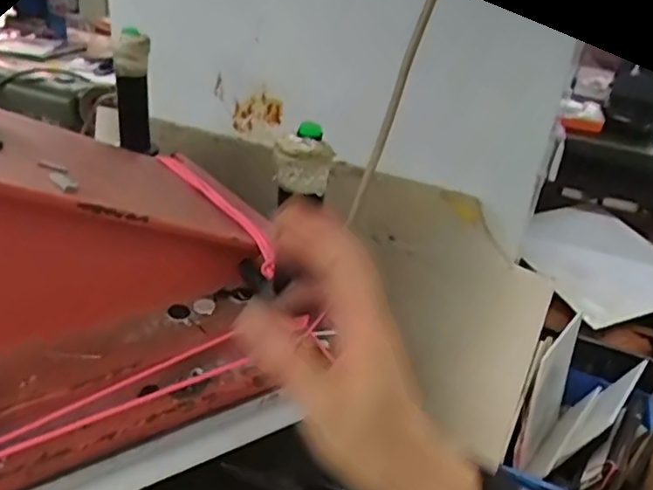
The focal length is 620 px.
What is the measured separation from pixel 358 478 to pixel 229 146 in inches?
19.95

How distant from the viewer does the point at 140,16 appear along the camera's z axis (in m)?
0.815

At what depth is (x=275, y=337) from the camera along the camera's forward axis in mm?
301

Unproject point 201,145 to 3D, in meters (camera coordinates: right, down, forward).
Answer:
(-0.151, -0.120, 0.753)

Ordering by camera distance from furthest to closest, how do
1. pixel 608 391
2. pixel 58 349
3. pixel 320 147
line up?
pixel 608 391 > pixel 58 349 > pixel 320 147

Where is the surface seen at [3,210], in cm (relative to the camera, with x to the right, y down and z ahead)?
(-20.5, -2.2, 39.5)

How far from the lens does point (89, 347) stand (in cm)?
45.9

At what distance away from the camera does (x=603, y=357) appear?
2240 mm

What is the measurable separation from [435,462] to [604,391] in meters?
2.169

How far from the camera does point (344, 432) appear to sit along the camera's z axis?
0.303 metres

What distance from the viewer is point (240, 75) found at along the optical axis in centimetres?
73.3

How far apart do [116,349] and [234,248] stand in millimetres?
120

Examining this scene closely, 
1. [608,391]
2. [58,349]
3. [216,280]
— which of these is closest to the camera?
[58,349]

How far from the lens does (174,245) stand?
1.558 feet

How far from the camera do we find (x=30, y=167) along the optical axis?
0.429 meters

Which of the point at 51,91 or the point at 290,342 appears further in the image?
the point at 51,91

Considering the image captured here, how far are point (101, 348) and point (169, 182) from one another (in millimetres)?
193

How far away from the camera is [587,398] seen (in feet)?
7.280

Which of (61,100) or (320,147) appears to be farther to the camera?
(61,100)

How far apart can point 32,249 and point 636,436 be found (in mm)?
1974

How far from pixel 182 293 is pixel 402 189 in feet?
0.938

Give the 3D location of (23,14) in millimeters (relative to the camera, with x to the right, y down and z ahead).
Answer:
(-1173, -891, 2412)

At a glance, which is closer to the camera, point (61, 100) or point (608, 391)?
point (61, 100)
